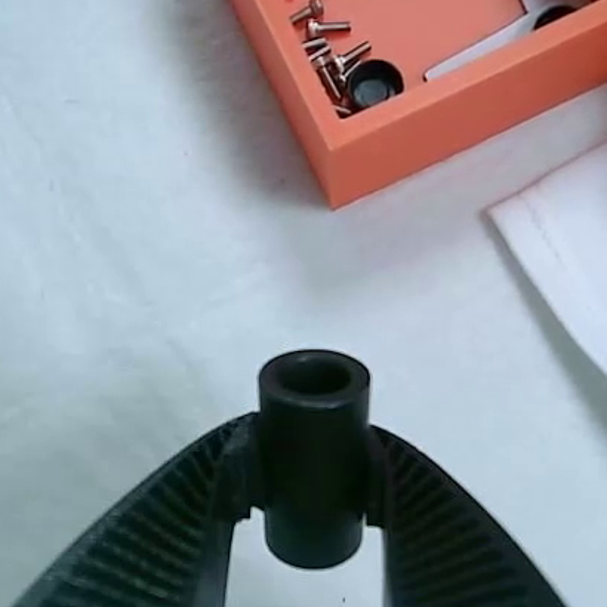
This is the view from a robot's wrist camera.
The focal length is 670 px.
Depth-wise, the orange tray or the black sleeve: which comes first? Return JSON.
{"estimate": "black sleeve"}
how long the black sleeve is, in meters? Return JSON.
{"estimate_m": 0.044}
How far from the orange tray located at (440, 123) is the black sleeve located at (316, 443), in meters? Return JSON.
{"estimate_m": 0.087}
